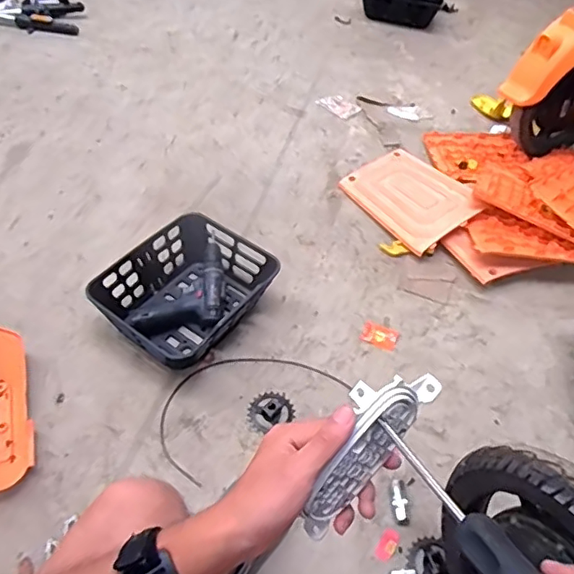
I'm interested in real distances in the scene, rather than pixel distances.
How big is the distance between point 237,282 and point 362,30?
145.1 centimetres

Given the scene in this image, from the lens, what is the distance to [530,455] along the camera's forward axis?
2.087 ft

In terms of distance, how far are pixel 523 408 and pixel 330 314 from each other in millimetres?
431

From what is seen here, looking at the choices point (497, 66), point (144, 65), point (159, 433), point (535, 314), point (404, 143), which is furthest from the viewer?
point (497, 66)

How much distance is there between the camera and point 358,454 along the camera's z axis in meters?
0.399

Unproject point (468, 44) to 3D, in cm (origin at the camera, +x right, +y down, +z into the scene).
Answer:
(71.2, -95.0, 212.8)

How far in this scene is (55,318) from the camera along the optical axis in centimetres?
115.2

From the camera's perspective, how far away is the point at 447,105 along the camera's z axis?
1819 millimetres

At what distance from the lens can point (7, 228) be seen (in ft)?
4.185

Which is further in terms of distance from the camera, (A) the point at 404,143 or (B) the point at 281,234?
(A) the point at 404,143

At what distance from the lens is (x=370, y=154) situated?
1.613 metres

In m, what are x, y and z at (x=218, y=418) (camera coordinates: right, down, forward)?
(-0.127, 0.245, 1.007)

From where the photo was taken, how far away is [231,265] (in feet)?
3.928

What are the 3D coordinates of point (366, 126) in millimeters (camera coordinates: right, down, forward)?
(250, -501, 1699)

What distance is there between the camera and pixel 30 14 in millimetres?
1905

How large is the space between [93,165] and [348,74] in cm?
94.9

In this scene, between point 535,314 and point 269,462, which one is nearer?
point 269,462

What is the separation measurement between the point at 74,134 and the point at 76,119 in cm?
8.0

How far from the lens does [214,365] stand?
1088mm

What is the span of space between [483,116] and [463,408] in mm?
1124

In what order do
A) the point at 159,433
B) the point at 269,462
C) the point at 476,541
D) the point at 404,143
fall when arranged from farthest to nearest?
the point at 404,143 > the point at 159,433 > the point at 269,462 > the point at 476,541

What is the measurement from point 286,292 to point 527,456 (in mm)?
674

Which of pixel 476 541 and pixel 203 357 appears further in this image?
pixel 203 357
